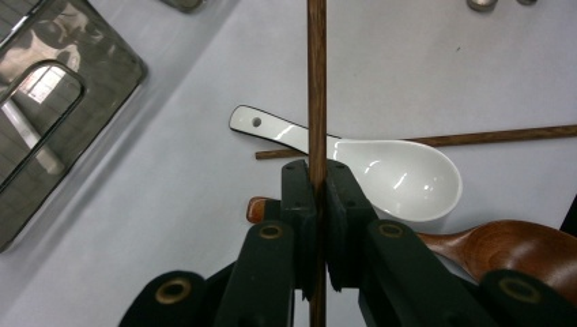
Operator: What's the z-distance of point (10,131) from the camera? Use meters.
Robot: Close to 0.185 meters.
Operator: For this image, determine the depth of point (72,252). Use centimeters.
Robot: It's roughly 17.5 centimeters from the lens.
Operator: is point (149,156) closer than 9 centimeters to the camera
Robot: No.
